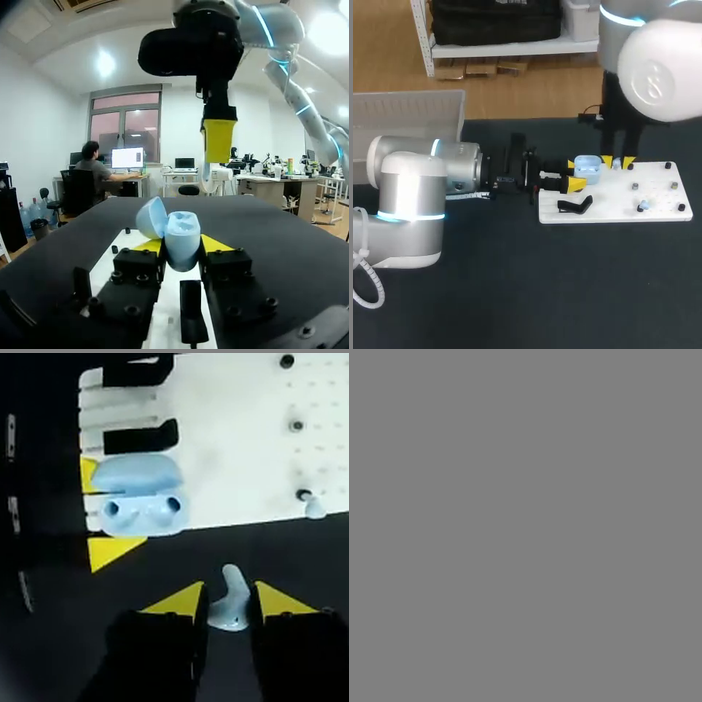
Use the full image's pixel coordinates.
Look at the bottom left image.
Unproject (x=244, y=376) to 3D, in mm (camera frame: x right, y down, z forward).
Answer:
(57, -132, 232)

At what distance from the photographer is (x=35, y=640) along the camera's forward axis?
331 millimetres

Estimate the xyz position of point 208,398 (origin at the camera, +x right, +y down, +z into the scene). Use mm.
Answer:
(27, -111, 241)

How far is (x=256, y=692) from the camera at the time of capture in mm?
294

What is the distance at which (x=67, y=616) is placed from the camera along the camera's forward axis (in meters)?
0.313

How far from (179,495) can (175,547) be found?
0.420 ft

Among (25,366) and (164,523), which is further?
(25,366)

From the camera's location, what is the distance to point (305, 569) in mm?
258

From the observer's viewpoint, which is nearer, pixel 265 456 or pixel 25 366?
pixel 265 456

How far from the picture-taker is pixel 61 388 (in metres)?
0.272

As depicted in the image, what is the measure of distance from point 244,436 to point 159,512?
129 millimetres

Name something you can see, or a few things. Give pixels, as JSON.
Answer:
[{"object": "small pale earbud", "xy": [230, 614]}]

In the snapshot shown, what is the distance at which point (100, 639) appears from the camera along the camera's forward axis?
310mm

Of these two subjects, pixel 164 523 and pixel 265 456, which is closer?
pixel 164 523

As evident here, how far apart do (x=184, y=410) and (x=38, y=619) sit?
288 millimetres

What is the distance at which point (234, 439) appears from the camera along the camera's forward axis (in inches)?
9.56

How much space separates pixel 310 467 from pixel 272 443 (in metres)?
0.040

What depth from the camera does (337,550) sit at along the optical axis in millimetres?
249
